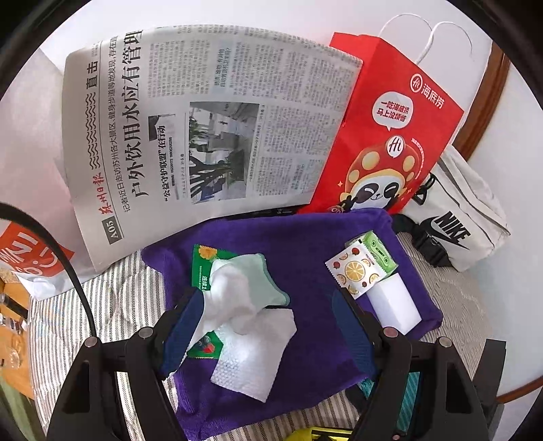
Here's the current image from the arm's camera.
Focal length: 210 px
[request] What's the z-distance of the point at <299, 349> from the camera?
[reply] approx. 7.7 in
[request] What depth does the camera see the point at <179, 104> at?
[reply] approx. 5.2 in
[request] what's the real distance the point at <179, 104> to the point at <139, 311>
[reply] approx. 8.2 in
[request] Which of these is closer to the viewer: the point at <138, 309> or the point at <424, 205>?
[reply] the point at <138, 309>
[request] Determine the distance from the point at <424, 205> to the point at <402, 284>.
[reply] approx. 7.5 in
